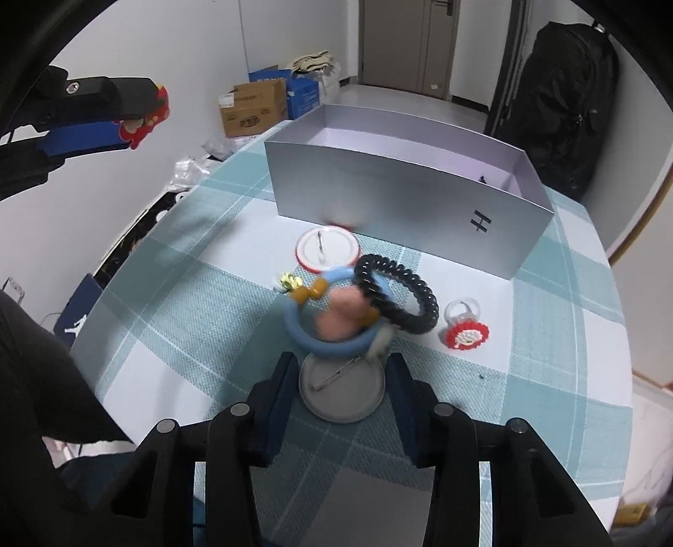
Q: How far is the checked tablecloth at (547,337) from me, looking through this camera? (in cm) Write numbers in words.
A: thirteen centimetres
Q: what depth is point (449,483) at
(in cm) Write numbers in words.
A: five centimetres
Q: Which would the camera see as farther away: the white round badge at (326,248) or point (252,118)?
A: point (252,118)
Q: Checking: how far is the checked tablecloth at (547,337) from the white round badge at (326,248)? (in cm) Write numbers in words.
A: sixteen centimetres
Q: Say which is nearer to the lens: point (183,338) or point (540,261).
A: point (183,338)
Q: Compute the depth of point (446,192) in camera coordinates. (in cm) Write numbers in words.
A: thirteen centimetres
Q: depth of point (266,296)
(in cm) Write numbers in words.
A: fifteen centimetres
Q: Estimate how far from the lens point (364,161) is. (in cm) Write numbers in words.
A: thirteen centimetres
